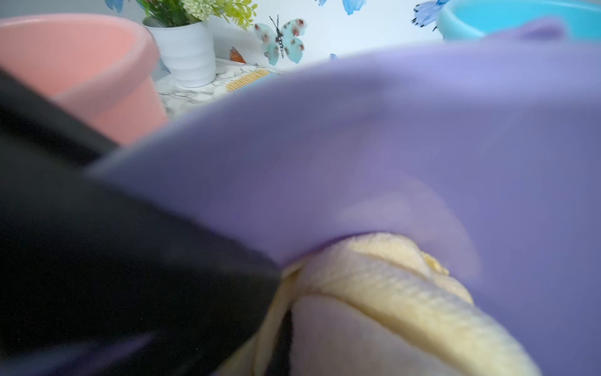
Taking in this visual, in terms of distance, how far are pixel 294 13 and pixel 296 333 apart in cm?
57.3

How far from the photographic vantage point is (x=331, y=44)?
481mm

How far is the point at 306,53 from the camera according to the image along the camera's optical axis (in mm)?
515

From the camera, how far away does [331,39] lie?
475 millimetres

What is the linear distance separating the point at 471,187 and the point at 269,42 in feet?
1.97

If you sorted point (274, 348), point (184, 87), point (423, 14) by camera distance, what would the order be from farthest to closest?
point (184, 87)
point (423, 14)
point (274, 348)

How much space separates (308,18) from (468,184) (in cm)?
54.0

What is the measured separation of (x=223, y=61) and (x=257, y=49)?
0.10 meters

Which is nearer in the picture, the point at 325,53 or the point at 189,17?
the point at 189,17

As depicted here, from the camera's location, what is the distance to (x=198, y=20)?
40.5 centimetres

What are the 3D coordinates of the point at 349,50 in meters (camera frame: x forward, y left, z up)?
(0.474, -0.109, 0.287)

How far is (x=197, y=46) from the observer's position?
0.40m

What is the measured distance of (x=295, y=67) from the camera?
546 mm

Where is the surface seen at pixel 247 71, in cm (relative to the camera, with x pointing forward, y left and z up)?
(53.7, 13.8, 27.5)

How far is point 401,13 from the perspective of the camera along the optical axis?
401 mm

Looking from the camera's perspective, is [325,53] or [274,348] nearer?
[274,348]

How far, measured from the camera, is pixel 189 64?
0.43 metres
